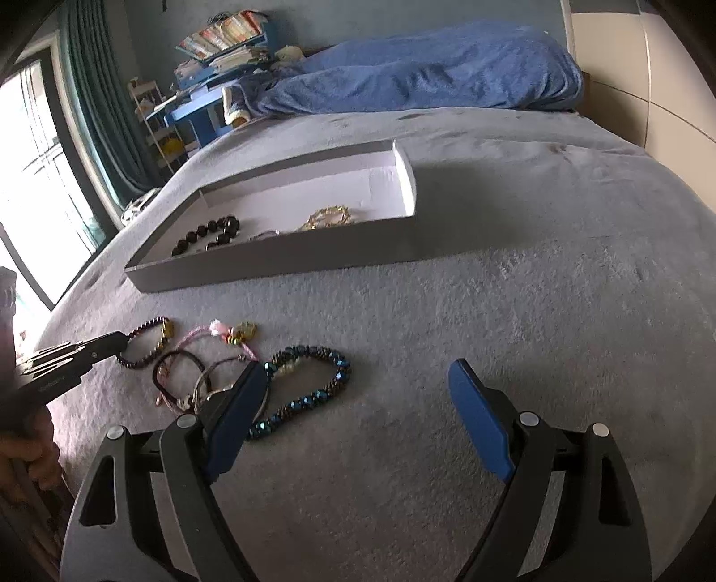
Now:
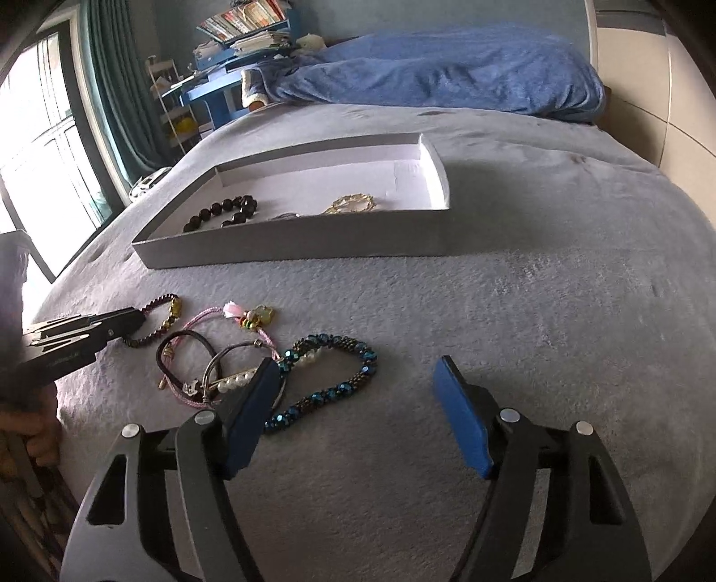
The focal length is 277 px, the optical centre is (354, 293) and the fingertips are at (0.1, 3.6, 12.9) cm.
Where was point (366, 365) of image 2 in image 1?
[340, 372]
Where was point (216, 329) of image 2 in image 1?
[205, 347]
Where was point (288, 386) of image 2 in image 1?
[270, 396]
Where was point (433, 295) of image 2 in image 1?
[405, 300]
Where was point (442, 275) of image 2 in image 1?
[414, 280]
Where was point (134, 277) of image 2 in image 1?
[129, 301]
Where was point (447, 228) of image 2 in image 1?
[419, 232]
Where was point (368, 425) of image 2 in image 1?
[342, 429]
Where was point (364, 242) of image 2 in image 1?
[338, 254]
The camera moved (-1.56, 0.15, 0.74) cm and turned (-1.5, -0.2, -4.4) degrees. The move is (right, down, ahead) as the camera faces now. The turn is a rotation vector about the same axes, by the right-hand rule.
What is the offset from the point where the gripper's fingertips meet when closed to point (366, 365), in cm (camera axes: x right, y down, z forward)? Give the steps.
Match in image 1: (340, 372)
Lens distortion: small
With the camera's turn undone = (340, 372) rotated by (1.5, 0.2, 4.4) degrees = (335, 363)
Shift in x = 335 − 366 = -31 px
Pixels from centre = 335 − 354 = -19 px
Depth = (focal length × move right − pixels from centre × move ahead) ÷ shift = (277 × (-1.56) − (-19) × 0.74) ÷ (-31) = (-432.12 − (-14.06)) ÷ (-31) = -418.06 ÷ (-31) = 13.5 cm
Right of the camera = (x − centre x) × depth ÷ focal length = (366 − 354) × 13.5 ÷ 277 = 0.6 cm
Down from the camera = (y − centre y) × depth ÷ focal length = (365 − 293) × 13.5 ÷ 277 = 3.5 cm
Offset = (right, down, depth) − fingertips = (0.6, 3.5, 13.5) − (0.1, 3.6, 12.9) = (0.5, -0.1, 0.6) cm
Is that point where the fingertips would close? maybe
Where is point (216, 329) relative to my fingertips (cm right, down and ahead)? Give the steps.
Match in image 1: (205, 347)
Lens distortion: too large to triangulate
Estimated depth ≈ 16.2 cm
Right of the camera ≈ -8.9 cm
Down from the camera ≈ 2.3 cm
Offset = (right, down, depth) − fingertips = (-8.9, 2.3, 16.2) − (0.1, 3.6, 12.9) = (-9.0, -1.3, 3.3) cm
Is that point where the fingertips would close? no
